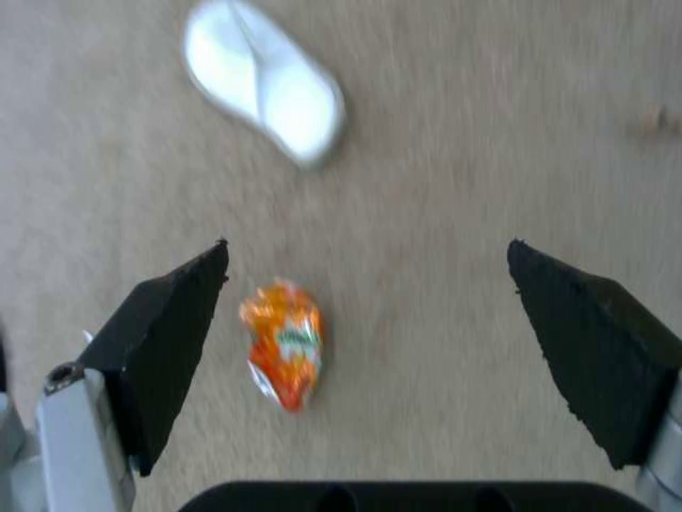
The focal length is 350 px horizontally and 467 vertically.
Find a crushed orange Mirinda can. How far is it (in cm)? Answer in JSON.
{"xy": [283, 318], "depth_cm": 35.0}
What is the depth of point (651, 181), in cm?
30.3
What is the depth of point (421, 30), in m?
0.392
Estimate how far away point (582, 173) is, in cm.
32.1
